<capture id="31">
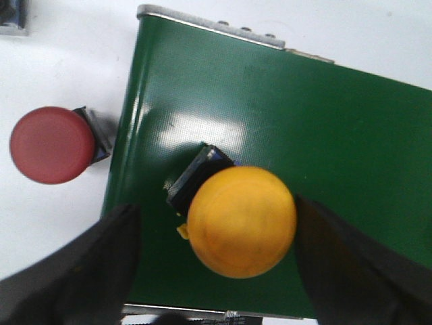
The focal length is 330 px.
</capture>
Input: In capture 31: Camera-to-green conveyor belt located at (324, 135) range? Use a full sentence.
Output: The green conveyor belt located at (324, 135) sits about 0.195 m away.
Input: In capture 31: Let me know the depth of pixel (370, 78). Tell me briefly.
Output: Close to 0.198 m.
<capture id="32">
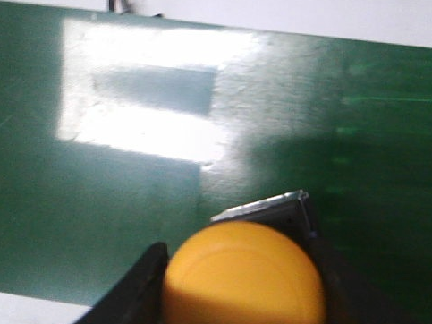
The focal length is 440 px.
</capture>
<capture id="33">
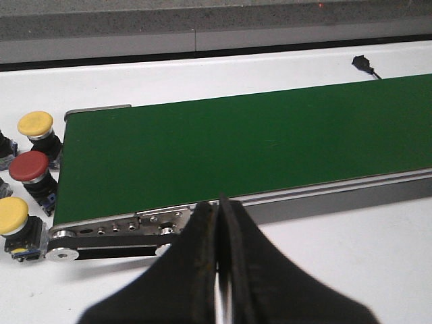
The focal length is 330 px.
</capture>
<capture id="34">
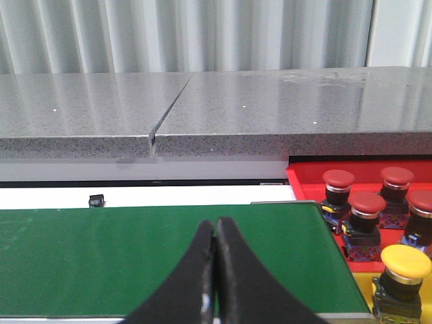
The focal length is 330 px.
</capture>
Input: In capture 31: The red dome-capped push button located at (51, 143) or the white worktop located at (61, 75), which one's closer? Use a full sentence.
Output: It looks like the red dome-capped push button is nearer.
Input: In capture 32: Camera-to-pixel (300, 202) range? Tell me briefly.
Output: Somewhere near 0.138 m.
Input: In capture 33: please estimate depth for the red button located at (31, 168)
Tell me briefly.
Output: Roughly 0.345 m.
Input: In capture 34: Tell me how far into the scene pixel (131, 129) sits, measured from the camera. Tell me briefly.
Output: It's roughly 0.558 m from the lens.
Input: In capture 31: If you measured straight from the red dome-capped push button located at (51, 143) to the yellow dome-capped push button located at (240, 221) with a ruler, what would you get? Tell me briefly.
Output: Around 0.102 m, point to point.
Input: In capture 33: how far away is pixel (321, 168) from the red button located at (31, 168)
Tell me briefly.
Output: Roughly 0.306 m in a straight line.
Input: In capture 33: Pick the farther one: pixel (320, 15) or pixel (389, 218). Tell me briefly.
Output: I'd go with pixel (320, 15).
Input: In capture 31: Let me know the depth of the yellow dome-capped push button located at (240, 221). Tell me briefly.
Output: About 0.121 m.
